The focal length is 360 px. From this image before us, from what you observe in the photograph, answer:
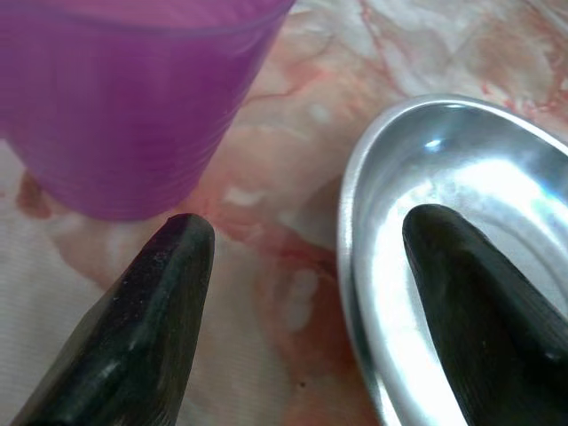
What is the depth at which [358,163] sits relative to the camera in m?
0.132

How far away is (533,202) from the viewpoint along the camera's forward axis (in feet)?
0.644

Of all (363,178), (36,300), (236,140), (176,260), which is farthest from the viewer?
(236,140)

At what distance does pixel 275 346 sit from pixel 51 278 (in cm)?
7.4

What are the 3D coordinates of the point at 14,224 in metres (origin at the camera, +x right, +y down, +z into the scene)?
(-0.086, 0.004, 0.112)

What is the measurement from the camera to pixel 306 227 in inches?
5.86

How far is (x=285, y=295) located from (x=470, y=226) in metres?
0.069

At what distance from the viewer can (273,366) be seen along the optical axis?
0.119m

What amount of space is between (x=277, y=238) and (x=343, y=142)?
67mm

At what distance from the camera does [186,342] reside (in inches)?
2.93

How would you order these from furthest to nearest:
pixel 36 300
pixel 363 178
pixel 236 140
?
pixel 236 140 → pixel 363 178 → pixel 36 300

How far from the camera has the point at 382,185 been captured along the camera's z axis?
155 mm

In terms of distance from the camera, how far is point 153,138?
67 mm

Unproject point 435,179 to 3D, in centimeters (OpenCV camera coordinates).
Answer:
(7.3, -1.7, 17.8)

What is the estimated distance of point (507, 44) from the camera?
32.3 centimetres

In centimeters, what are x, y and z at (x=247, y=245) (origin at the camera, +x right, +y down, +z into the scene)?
(-1.5, 1.2, 13.6)

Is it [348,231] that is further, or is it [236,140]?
[236,140]

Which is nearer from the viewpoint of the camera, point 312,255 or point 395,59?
point 312,255

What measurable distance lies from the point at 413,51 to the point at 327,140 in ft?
0.425

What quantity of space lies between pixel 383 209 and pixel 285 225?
4.4cm

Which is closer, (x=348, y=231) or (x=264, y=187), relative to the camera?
(x=348, y=231)

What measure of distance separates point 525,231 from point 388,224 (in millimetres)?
92

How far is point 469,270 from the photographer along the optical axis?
0.073m
